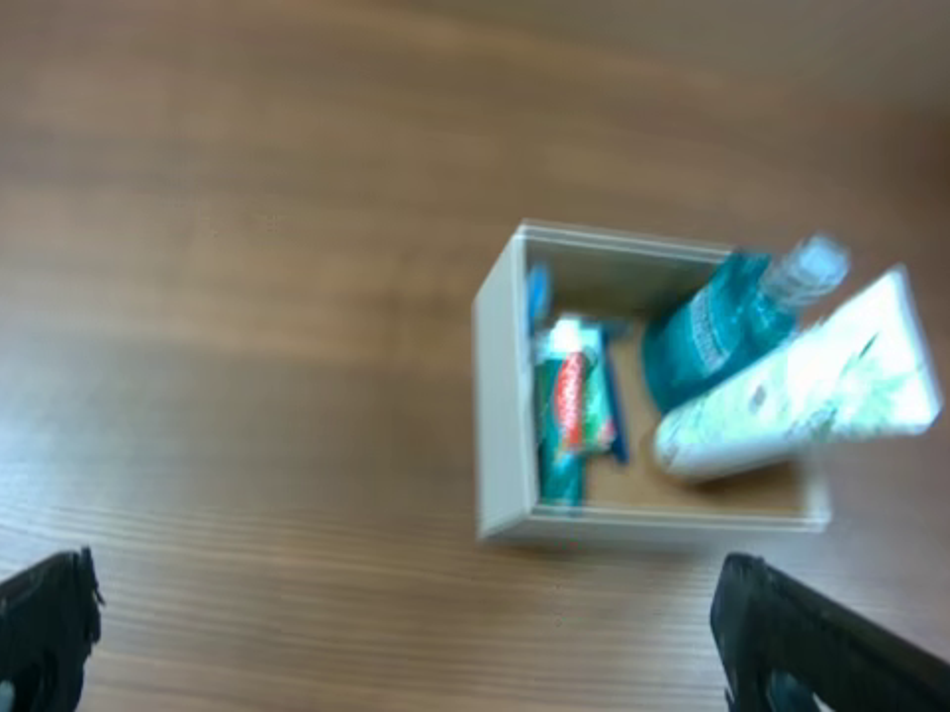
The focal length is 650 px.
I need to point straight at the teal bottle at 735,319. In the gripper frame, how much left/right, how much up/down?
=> Right: 8.3 inches and down: 3.5 inches.
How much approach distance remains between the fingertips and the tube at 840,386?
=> Approximately 8.4 inches.
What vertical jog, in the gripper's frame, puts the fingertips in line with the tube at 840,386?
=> Down: 3.3 inches.
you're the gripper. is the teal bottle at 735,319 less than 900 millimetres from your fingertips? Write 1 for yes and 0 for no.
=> 1
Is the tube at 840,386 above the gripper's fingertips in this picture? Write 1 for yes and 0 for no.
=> 1.
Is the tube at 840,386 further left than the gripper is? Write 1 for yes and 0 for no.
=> 0
